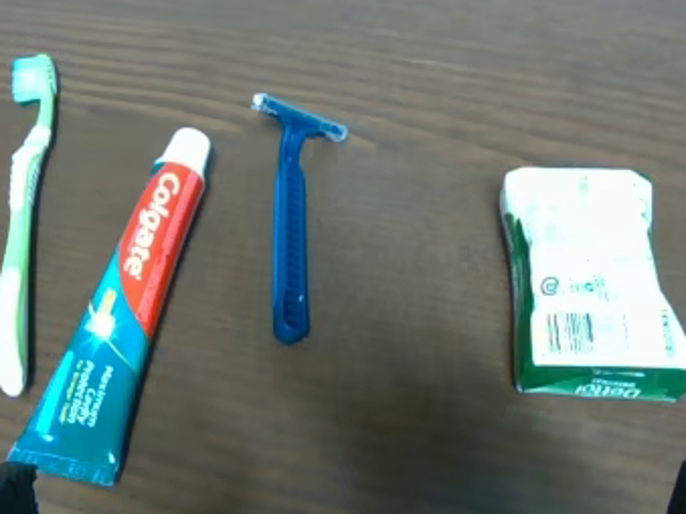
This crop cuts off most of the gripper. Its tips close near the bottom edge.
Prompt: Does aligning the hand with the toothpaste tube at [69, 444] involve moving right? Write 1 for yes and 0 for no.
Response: 0

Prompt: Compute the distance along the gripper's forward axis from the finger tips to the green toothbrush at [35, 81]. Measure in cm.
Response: 24.8 cm more.

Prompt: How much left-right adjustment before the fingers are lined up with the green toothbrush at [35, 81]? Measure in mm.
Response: Best guess: 147 mm to the left.

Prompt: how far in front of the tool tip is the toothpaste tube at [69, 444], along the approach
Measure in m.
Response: Still 0.086 m.

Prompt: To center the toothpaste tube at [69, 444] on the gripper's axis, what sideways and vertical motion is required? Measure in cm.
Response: It's 8.4 cm to the left and 6.7 cm down in the gripper's frame.

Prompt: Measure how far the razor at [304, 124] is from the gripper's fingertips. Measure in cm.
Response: My estimate: 22.3 cm.

